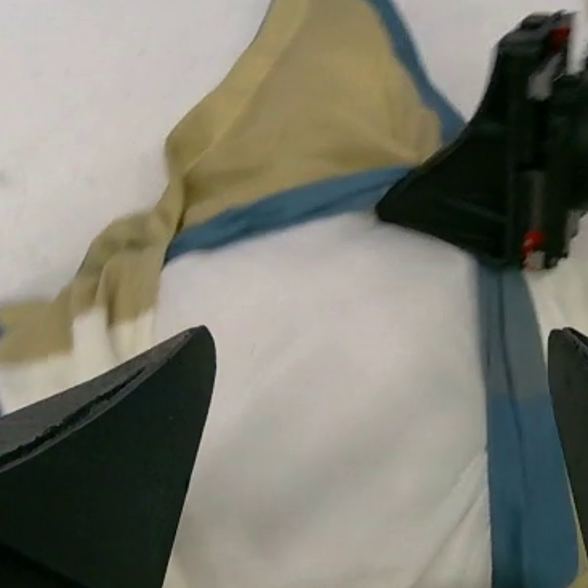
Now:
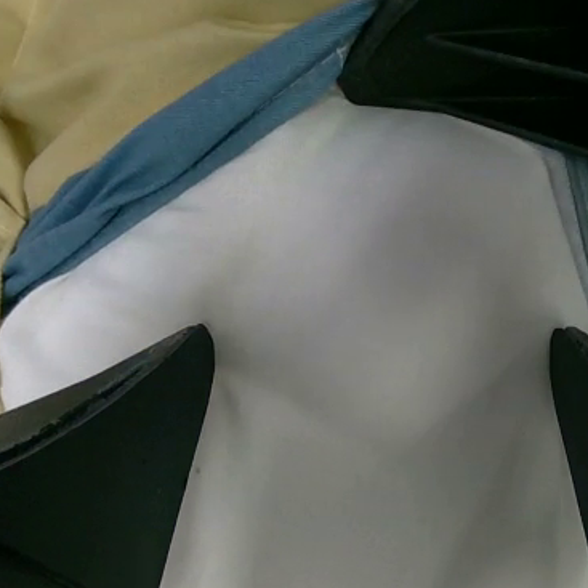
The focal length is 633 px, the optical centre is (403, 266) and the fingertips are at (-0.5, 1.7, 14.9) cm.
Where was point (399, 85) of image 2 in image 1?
[407, 214]
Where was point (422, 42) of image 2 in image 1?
[424, 193]
